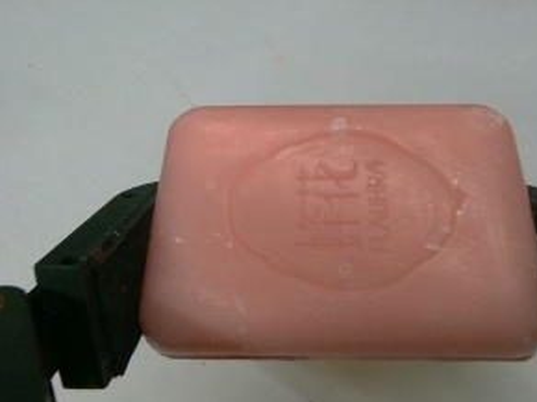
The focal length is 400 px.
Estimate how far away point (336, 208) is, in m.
0.08
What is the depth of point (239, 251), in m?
0.08
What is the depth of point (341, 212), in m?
0.08
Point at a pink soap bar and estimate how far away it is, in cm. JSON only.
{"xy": [345, 232], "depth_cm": 7.6}
